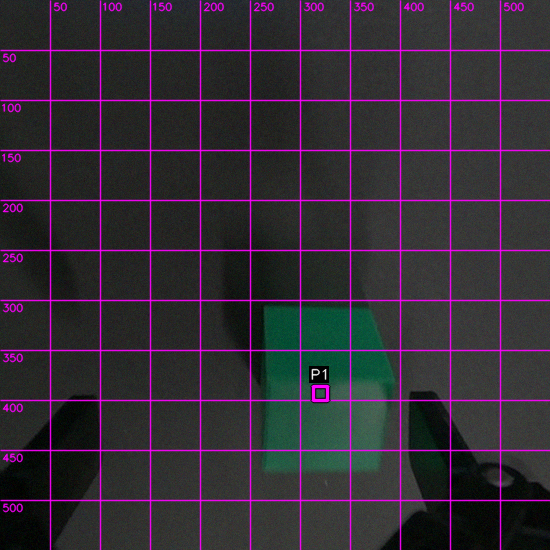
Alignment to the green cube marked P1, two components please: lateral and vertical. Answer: 0.7 inches to the right, 0.8 inches up.
